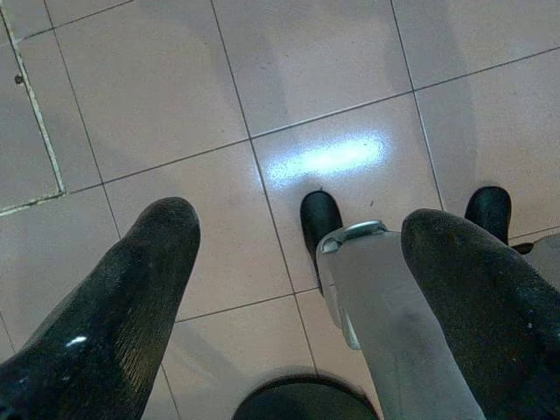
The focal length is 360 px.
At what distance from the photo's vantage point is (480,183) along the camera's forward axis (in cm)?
60.6

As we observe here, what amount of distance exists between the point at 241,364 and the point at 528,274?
0.69m

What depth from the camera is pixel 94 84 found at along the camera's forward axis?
2.058 ft

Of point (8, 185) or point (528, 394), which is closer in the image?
point (528, 394)

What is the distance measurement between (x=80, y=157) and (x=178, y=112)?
0.20 metres

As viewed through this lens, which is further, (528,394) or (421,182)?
(421,182)

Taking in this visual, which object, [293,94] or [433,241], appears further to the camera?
[293,94]

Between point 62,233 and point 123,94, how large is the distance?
290 millimetres

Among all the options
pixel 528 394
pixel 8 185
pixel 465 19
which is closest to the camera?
pixel 528 394

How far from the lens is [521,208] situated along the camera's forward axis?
0.60m

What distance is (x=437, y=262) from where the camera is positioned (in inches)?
3.36

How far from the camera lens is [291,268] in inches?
25.34

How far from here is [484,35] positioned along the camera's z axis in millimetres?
572

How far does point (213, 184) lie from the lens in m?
0.64

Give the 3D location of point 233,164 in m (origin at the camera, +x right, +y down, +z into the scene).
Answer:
(-0.090, -0.080, 0.633)

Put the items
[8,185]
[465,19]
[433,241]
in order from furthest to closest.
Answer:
[8,185], [465,19], [433,241]

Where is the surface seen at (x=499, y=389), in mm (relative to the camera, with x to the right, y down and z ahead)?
(42, 35, 67)

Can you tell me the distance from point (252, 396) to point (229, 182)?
423 mm

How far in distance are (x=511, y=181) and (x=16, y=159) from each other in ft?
2.94

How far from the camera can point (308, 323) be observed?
66.1 centimetres

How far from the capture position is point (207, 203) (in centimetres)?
64.4

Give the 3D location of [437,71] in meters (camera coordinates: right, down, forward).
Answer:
(0.259, -0.230, 0.583)

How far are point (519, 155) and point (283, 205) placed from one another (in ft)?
1.36
